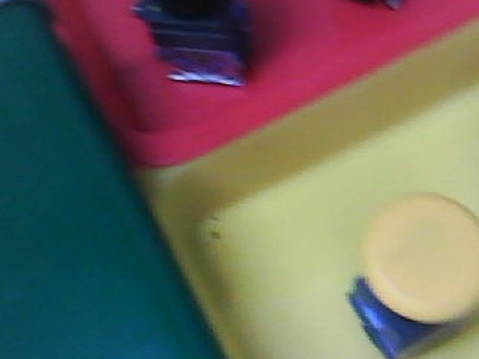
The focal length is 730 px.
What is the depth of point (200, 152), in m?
0.280
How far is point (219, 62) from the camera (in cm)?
30.2
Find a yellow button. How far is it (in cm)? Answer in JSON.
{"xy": [429, 253], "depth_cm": 21.2}
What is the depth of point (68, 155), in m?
0.241
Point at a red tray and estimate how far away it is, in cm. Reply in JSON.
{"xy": [318, 42], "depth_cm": 32.2}
